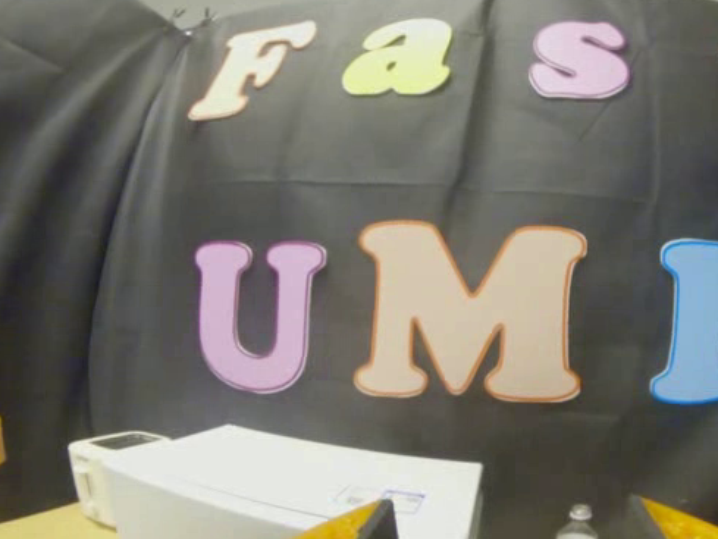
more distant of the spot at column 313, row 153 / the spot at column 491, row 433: the spot at column 313, row 153
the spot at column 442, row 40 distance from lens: 867 mm
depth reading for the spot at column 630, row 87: 718 mm
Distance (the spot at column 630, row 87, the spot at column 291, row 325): 804 mm
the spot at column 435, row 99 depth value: 843 mm
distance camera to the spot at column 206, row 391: 881 mm
